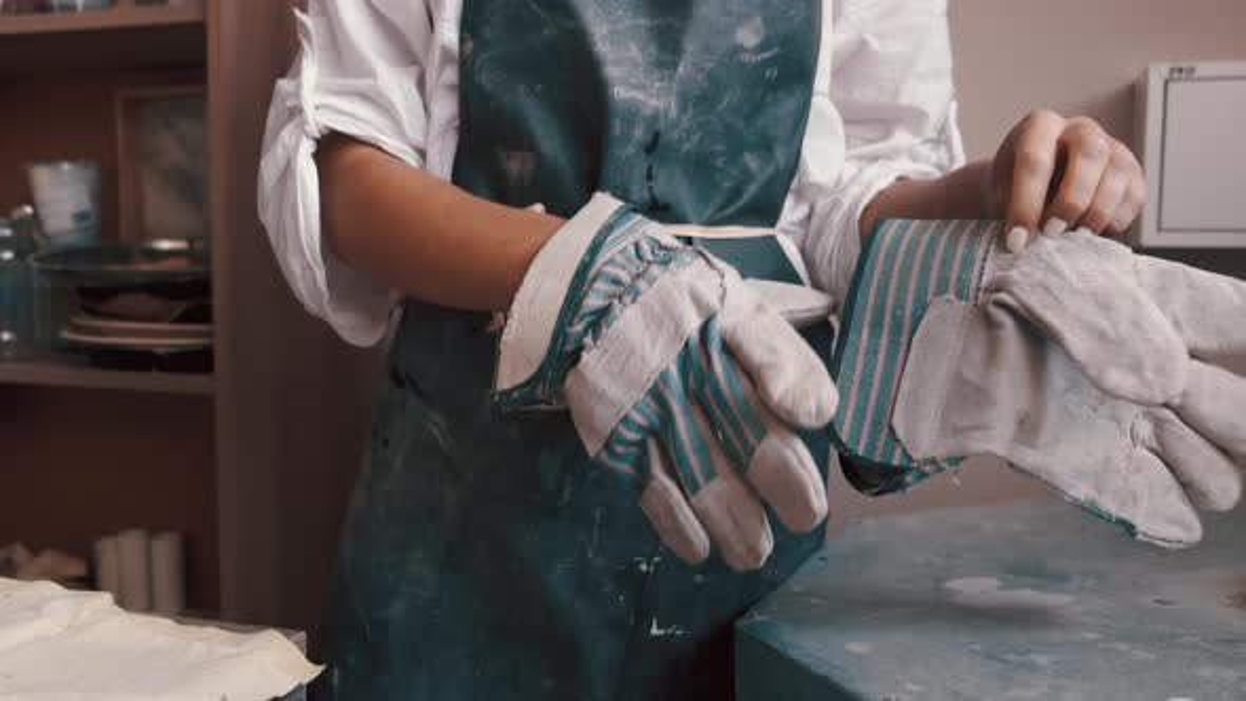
The white cylindrical container seen at (66,199) is approximately 0.3 ft in width.
The range from the camera to the white cylindrical container seen at (66,199) is 7.2 ft.
The depth of the work glove seen at (674,381) is 3.8 ft.
